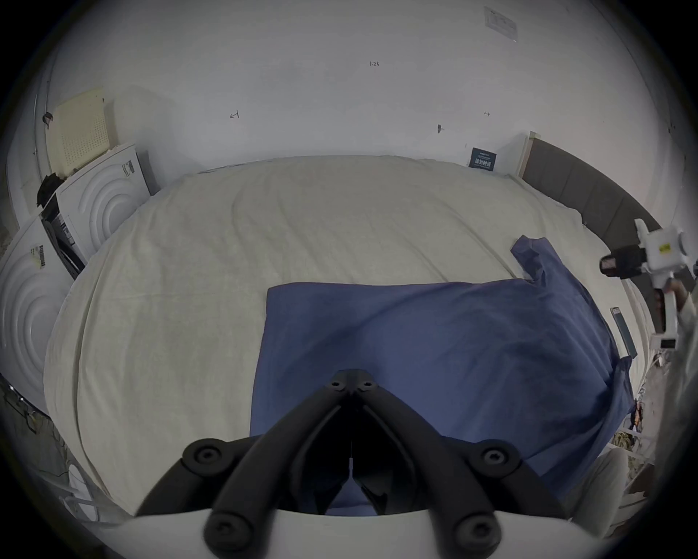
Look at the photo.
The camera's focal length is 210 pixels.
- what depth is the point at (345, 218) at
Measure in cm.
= 39.7
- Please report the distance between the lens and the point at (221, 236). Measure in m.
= 0.355
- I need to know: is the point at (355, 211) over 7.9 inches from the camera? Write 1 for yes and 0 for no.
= 1
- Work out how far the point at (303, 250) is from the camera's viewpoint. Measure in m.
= 0.326
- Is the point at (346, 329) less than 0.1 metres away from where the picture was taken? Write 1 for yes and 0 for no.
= 0
